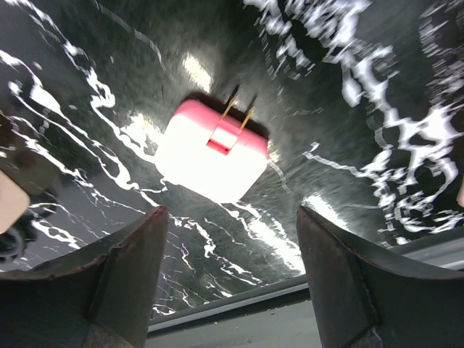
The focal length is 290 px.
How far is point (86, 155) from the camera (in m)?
0.214
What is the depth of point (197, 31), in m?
0.147
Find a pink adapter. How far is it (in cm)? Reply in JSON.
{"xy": [208, 154], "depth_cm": 17.6}
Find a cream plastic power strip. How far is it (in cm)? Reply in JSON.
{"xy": [15, 201], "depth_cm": 24.1}
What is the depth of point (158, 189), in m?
0.227
